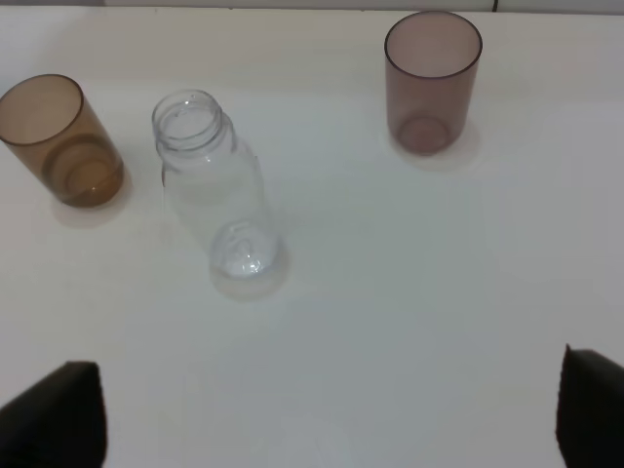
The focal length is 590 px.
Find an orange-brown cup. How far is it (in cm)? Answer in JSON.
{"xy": [51, 129], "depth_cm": 45.4}
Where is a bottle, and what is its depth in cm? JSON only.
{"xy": [211, 170], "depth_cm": 34.4}
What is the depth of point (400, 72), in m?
0.42
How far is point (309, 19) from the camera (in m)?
0.59
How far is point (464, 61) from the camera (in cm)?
45.4
